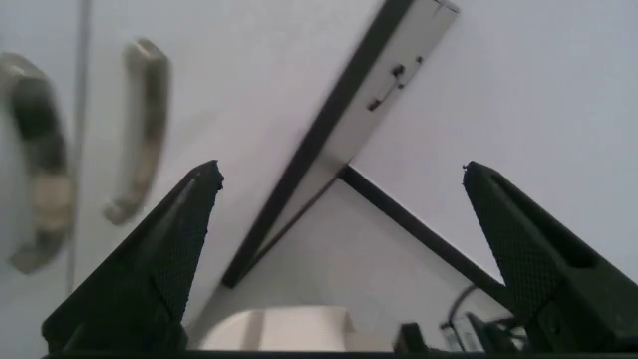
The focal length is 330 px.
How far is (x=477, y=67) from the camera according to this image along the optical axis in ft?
2.751

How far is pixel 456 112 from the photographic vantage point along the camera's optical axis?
0.902 m

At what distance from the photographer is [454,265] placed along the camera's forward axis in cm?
107.8

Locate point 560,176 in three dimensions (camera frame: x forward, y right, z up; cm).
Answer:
(86.6, 65.2, 2.1)

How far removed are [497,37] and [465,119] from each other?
21.4cm

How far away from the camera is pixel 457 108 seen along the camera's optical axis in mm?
897

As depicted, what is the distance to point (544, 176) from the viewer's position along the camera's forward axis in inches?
34.55

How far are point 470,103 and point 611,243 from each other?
55.2 centimetres

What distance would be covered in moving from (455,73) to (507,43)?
0.436 ft

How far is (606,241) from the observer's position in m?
0.889

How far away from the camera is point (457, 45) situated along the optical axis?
0.824 meters

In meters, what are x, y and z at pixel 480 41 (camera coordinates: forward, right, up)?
(0.808, 0.407, 0.356)

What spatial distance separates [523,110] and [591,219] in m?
0.368

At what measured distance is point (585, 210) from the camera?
2.894ft

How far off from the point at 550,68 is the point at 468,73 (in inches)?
7.24

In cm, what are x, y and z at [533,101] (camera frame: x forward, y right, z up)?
(81.8, 54.7, 20.9)

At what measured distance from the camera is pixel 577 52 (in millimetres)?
742
